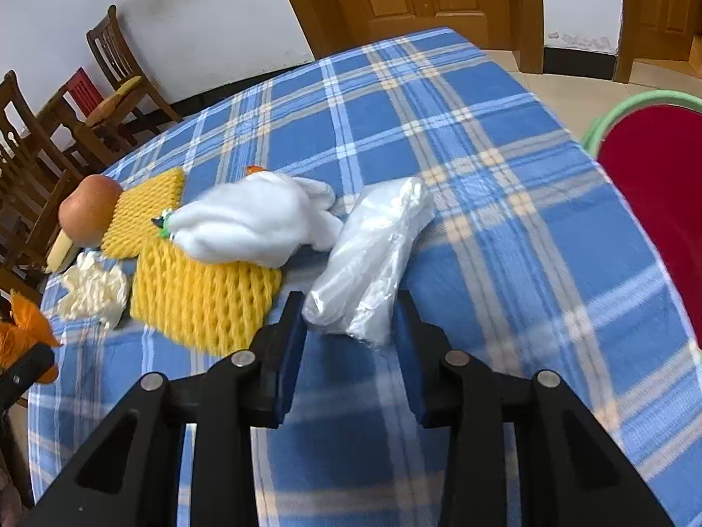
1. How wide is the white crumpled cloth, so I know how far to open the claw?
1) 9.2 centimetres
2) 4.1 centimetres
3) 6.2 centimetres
2
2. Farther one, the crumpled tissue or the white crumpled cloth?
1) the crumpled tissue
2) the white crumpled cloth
1
